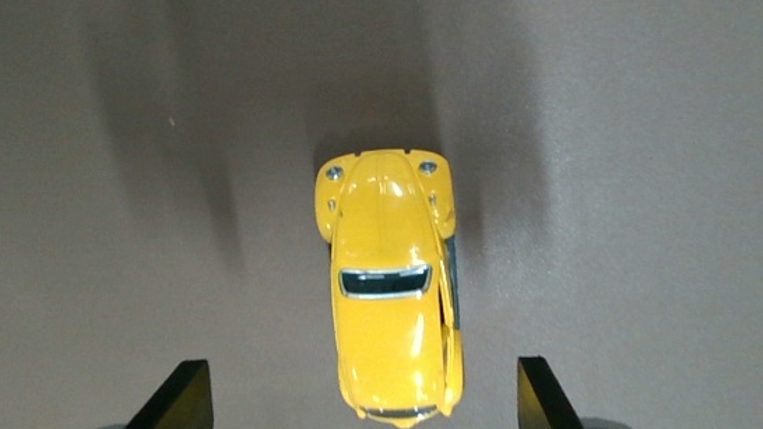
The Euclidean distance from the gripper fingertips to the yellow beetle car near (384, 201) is 52 millimetres.
